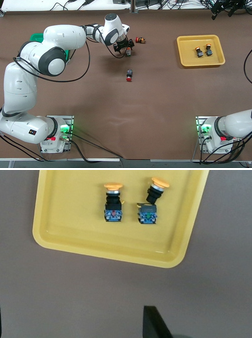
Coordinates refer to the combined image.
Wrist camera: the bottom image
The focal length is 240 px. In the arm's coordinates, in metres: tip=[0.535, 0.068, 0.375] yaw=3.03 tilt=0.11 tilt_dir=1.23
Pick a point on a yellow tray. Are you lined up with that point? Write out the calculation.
Yellow tray: pixel (71, 185)
Where the gripper would land: (88, 212)
Error right in the image ≈ -0.035 m
Error up in the image ≈ 0.060 m
Image right, in the arm's axes = (cos(yaw), sin(yaw)) = (cos(3.03), sin(3.03)) = (-0.994, 0.111)
Image up, in the arm's axes = (-sin(yaw), cos(yaw)) = (-0.111, -0.994)
Move = error right × image right + error up × image up = -0.035 × (-0.994, 0.111) + 0.060 × (-0.111, -0.994) = (0.028, -0.064) m
Target = tip + move = (0.535, 0.068) + (0.028, -0.064) = (0.563, 0.004) m
Length of the move = √(0.028² + (-0.064)²) = 0.070 m
Lined up (within 0.02 m)? 0.070 ≥ 0.02, so no
